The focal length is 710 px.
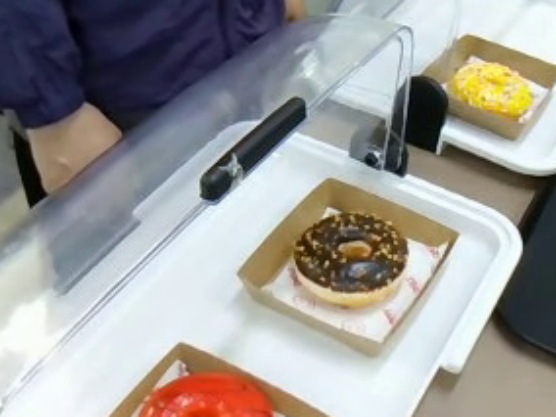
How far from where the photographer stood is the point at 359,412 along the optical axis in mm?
482

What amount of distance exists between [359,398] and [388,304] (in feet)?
0.291

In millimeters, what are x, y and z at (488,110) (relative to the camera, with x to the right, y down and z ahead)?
(221, -107, 728)

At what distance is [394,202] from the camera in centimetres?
61.3

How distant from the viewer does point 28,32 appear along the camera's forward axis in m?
0.565

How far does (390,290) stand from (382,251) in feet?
0.124

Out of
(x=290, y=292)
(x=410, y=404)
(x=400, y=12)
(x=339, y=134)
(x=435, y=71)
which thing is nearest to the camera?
(x=410, y=404)

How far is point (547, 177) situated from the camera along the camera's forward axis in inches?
27.00

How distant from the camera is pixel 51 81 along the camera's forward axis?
59.8cm

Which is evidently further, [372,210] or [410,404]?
[372,210]

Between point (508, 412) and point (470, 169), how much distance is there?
0.287 meters

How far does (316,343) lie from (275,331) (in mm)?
33

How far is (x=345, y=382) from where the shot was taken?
1.643 ft

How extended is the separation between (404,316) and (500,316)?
86 millimetres

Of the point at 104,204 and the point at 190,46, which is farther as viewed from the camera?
the point at 190,46

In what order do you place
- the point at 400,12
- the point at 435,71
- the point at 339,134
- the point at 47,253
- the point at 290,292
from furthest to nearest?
the point at 435,71 → the point at 339,134 → the point at 400,12 → the point at 290,292 → the point at 47,253

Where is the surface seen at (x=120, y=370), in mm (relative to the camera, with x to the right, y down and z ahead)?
(-118, 118, 508)

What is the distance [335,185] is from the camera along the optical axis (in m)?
0.627

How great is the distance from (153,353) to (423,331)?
0.208 m

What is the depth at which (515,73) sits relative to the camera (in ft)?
2.554

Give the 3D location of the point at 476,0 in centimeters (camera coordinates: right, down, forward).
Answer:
(28.1, -30.6, 97.6)

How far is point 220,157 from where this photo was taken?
39.6cm
